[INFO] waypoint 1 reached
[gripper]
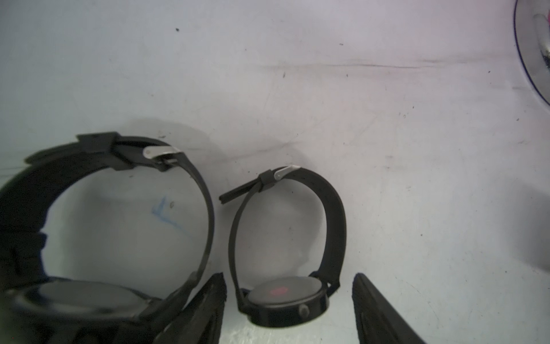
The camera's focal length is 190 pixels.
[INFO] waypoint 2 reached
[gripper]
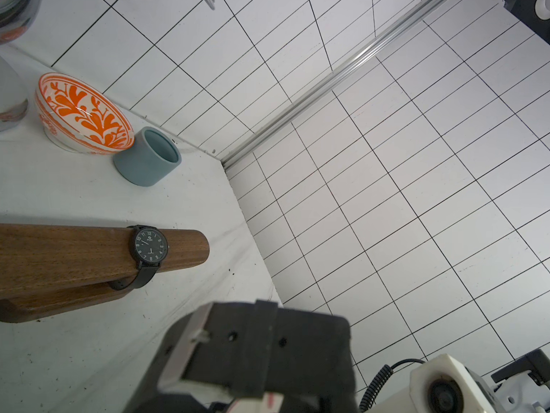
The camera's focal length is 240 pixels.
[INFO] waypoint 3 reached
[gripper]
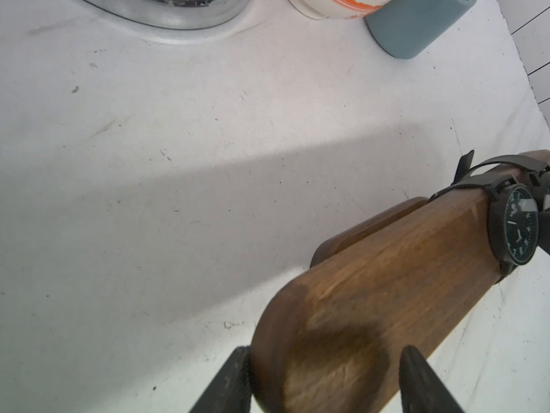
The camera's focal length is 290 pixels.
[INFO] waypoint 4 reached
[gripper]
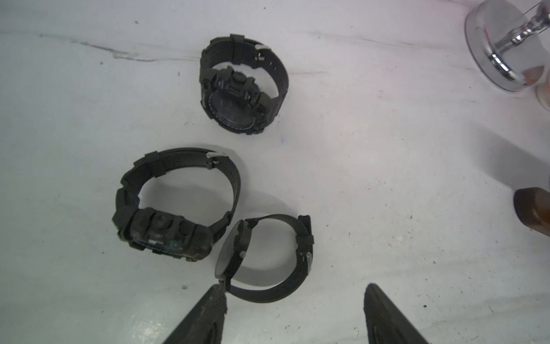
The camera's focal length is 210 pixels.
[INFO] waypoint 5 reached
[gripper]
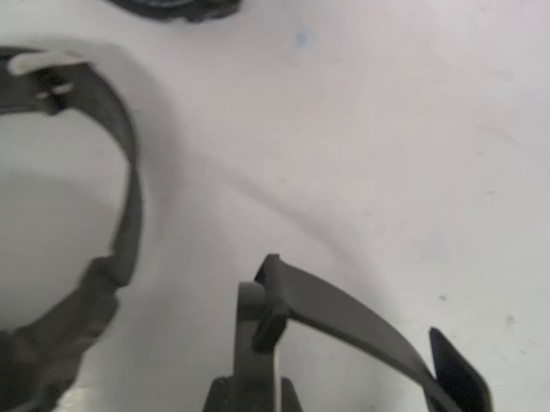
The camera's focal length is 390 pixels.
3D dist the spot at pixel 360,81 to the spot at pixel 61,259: 10 cm
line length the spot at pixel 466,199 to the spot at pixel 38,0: 13 cm
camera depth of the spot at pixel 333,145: 12 cm
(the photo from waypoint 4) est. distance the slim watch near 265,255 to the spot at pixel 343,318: 9 cm
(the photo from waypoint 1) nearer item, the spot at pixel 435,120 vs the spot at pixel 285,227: the spot at pixel 285,227
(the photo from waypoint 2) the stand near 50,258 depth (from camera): 23 cm
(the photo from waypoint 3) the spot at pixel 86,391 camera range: 13 cm
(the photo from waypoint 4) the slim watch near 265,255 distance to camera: 17 cm
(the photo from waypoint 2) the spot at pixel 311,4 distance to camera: 56 cm
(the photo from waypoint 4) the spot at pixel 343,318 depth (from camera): 18 cm
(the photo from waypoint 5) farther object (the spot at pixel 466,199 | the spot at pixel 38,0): the spot at pixel 466,199
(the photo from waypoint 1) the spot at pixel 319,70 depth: 20 cm
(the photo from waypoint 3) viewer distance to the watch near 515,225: 13 cm
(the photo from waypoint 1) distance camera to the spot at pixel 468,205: 21 cm
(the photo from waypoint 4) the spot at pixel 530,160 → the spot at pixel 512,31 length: 19 cm
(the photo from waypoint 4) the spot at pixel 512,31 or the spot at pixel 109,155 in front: the spot at pixel 109,155
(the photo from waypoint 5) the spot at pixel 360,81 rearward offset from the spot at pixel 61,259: 2 cm
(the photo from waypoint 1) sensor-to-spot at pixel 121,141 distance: 11 cm
